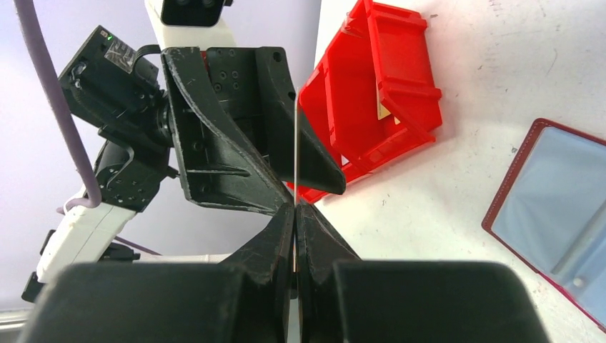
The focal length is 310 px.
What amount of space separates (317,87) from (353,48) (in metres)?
0.102

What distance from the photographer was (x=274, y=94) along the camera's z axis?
0.723ft

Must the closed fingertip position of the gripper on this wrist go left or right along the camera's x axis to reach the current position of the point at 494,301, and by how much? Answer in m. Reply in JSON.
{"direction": "right", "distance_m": 0.022}

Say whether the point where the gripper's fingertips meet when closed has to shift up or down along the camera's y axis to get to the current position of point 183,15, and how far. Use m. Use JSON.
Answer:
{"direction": "up", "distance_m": 0.121}

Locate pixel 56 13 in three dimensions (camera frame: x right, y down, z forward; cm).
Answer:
(-47.5, -30.6, 59.6)

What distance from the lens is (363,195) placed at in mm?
491

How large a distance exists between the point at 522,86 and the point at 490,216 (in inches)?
4.41

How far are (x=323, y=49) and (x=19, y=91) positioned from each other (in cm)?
62.3

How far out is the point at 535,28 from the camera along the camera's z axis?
24.0 centimetres

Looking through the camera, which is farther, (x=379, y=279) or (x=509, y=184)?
(x=509, y=184)

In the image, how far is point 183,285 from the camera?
1.24 inches

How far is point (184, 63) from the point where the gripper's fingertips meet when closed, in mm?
111

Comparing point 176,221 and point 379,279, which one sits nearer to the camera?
point 379,279

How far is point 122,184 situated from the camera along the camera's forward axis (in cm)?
29.6

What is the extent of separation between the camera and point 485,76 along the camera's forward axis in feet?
0.924

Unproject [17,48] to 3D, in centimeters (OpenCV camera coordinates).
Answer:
(-54.8, -23.8, 59.3)

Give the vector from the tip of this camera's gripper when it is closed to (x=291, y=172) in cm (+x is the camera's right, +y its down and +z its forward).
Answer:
(-0.4, -1.7, 7.6)

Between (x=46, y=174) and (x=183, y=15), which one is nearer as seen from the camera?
(x=183, y=15)

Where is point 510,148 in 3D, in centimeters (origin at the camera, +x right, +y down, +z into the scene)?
(17.6, -1.9, 25.8)

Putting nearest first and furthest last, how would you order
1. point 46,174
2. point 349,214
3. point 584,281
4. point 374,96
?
1. point 584,281
2. point 374,96
3. point 349,214
4. point 46,174

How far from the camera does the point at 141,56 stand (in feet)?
0.813

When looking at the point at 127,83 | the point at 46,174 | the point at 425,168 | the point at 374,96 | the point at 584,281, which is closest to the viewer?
the point at 584,281

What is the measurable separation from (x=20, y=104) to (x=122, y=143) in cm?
54.8

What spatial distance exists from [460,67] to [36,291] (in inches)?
21.78

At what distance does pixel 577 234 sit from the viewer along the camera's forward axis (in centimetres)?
20.4

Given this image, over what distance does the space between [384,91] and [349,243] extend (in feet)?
1.001

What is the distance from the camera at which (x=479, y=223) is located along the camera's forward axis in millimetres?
284
